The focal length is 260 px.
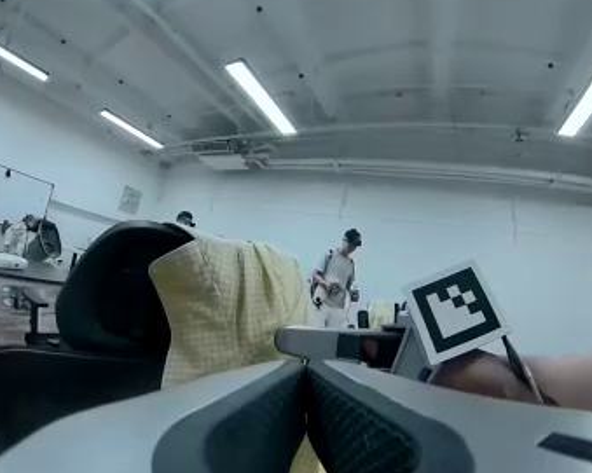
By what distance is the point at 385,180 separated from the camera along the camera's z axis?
408.9cm

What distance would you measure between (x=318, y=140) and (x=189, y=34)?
8.662ft

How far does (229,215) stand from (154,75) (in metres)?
2.836

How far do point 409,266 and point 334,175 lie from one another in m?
1.958

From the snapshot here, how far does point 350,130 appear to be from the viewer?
340.0cm

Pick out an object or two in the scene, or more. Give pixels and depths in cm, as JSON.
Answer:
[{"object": "garment", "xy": [227, 301], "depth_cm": 26.1}, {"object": "chair", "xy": [109, 294], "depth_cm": 26.6}]

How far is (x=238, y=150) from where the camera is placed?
14.359 feet

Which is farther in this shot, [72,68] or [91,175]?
[91,175]

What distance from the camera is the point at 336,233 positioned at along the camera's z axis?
422.9cm

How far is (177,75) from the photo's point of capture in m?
3.489

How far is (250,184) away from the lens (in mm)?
5074

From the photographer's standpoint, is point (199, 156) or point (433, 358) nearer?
point (433, 358)

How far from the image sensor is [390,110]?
3769mm

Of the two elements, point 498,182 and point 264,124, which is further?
point 264,124

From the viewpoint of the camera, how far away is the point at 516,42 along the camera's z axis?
197.4cm

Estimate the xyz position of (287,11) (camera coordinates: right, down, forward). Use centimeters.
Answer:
(-10.5, -251.2, 238.3)

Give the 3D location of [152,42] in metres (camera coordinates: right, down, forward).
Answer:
(-1.831, -2.449, 2.638)

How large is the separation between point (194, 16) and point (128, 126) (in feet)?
7.413
